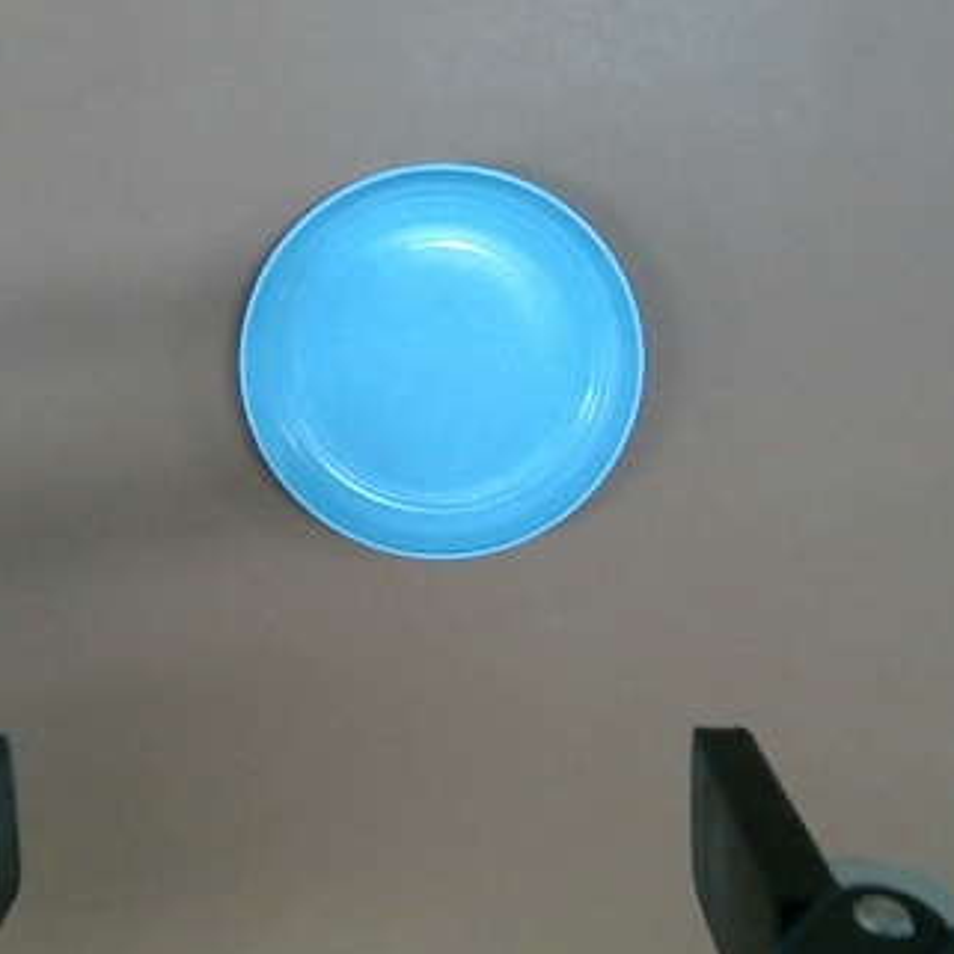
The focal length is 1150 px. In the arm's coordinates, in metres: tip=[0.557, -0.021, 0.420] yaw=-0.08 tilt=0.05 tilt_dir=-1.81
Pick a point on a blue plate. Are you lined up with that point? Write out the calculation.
Blue plate: at (441, 337)
Where the gripper would land: (408, 310)
Gap right in the image ~ 0.016 m
Gap up in the image ~ -0.014 m
Image right, in the arm's axes = (cos(yaw), sin(yaw)) = (cos(-0.08), sin(-0.08)) = (0.997, -0.080)
Image up, in the arm's axes = (-sin(yaw), cos(yaw)) = (0.080, 0.997)
Move = gap right * image right + gap up * image up = 0.016 * (0.997, -0.080) + (-0.014) * (0.080, 0.997) = (0.015, -0.015) m
New position = tip + move = (0.557, -0.021) + (0.015, -0.015) = (0.572, -0.036) m
Length of the move = sqrt(0.015**2 + (-0.015)**2) = 0.021 m
Lined up (within 0.02 m)? 0.021 >= 0.02, so no
